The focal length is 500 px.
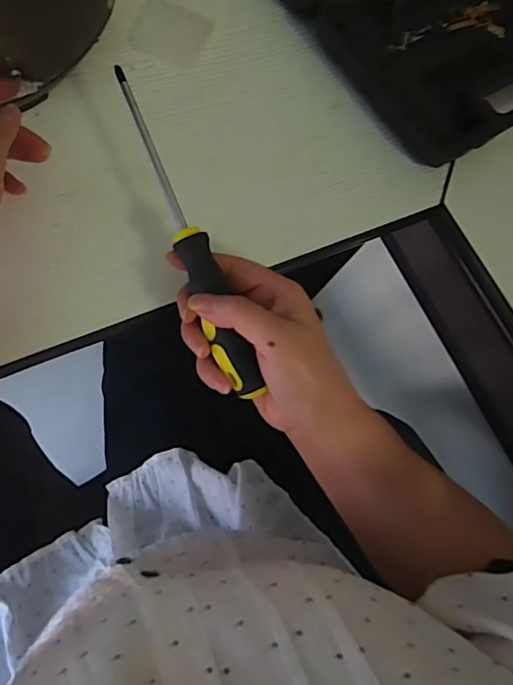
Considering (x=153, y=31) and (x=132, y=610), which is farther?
(x=153, y=31)

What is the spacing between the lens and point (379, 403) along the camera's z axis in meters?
0.727

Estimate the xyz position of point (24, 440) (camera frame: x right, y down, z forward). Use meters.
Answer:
(-0.284, 0.113, 0.613)

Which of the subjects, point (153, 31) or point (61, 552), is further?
point (61, 552)

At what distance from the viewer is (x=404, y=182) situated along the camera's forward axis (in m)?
0.395

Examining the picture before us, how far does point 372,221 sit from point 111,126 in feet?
0.703

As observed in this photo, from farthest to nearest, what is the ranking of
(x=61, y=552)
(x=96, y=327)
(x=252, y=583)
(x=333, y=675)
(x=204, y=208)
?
(x=61, y=552), (x=204, y=208), (x=96, y=327), (x=252, y=583), (x=333, y=675)

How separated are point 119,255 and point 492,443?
0.410m

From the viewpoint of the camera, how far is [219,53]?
384 mm

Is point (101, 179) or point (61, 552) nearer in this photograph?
point (101, 179)

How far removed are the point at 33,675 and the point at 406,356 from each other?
1.543 ft

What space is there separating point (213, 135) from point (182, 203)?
2.47 inches

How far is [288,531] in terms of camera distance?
48.5 cm

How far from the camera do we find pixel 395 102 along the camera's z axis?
0.379 meters

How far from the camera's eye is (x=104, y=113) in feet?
1.181

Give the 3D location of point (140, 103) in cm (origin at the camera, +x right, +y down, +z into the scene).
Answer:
(-9.2, -19.1, 36.5)

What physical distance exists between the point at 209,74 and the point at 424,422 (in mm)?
464

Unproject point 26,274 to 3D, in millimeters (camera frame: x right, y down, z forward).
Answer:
(-155, -47, 319)

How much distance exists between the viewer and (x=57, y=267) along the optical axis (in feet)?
1.076

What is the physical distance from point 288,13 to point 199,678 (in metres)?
0.461

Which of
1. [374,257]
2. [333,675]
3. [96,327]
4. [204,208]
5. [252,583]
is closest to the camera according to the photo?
[333,675]

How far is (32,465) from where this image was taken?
60.3 cm

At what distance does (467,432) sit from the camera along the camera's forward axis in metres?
0.578
